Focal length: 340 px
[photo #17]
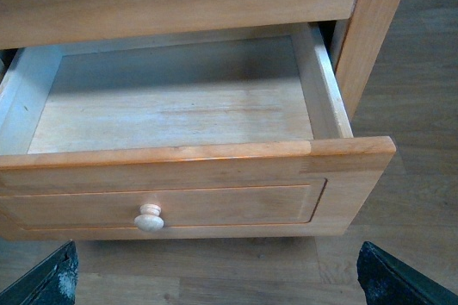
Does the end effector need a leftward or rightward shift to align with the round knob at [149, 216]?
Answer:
I'm going with left.
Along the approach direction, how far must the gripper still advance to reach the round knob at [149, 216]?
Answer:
Looks like 163 millimeters.
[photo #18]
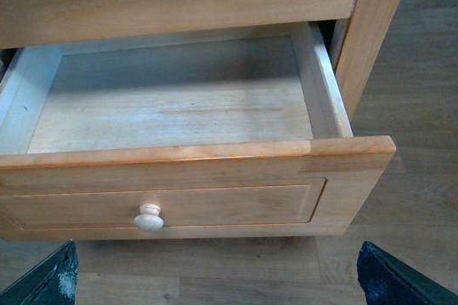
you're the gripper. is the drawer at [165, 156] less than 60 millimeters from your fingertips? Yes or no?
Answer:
no
